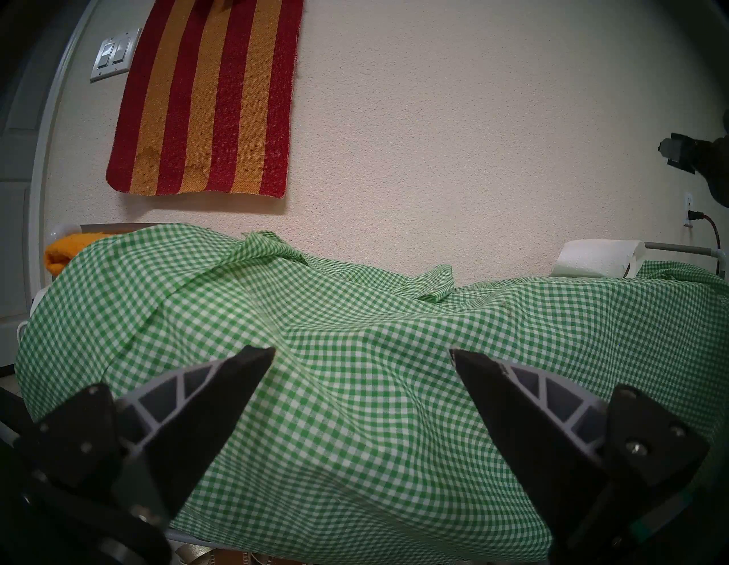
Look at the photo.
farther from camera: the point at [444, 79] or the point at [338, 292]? the point at [444, 79]
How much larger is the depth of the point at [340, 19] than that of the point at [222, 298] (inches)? 11.7 inches
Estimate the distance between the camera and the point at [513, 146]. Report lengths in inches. 20.5 inches
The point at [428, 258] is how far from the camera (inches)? 20.9 inches
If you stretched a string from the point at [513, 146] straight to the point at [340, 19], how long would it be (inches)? 16.6 inches
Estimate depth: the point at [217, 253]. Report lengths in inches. 7.4 inches
